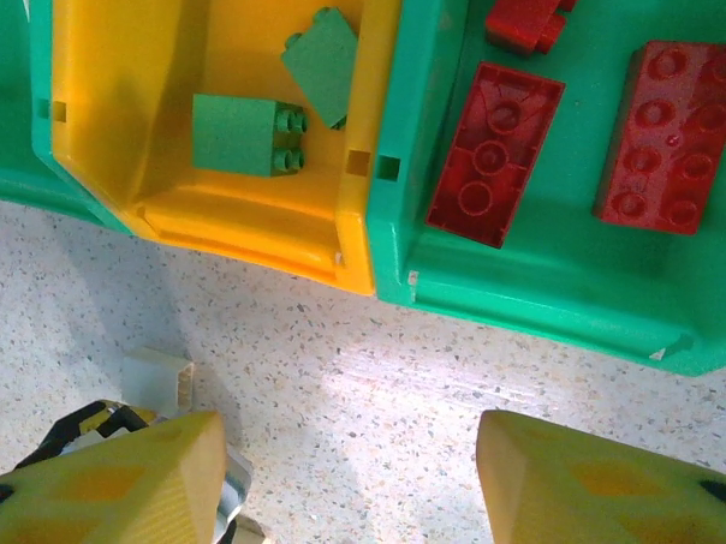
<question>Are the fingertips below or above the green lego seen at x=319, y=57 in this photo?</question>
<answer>In the photo, the fingertips are below the green lego seen at x=319, y=57.</answer>
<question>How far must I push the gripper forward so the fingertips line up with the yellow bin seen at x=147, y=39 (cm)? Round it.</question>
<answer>It's 15cm.</answer>
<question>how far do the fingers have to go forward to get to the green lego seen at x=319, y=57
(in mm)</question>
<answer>146mm more.</answer>
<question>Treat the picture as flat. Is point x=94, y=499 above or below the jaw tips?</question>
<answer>In the picture, point x=94, y=499 is below the jaw tips.</answer>
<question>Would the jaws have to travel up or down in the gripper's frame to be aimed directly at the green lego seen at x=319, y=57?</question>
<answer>The gripper should go up.</answer>
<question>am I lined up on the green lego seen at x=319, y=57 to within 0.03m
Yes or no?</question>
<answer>No.</answer>
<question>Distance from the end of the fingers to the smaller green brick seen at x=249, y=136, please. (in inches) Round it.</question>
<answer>It measures 6in.</answer>
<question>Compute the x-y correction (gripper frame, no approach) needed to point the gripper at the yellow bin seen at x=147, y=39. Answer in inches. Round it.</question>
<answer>You'd move 3in left and 3in up.</answer>
